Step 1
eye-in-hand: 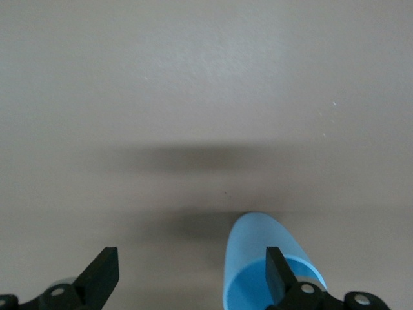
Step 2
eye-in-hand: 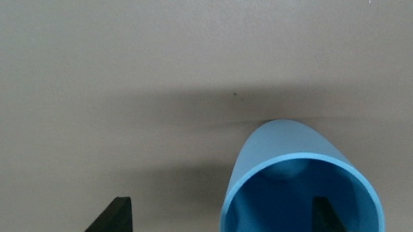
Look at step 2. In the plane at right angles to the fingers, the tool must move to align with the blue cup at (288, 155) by 0.031 m to the right and 0.034 m up.
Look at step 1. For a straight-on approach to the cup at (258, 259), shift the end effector 0.047 m to the right and 0.013 m down.
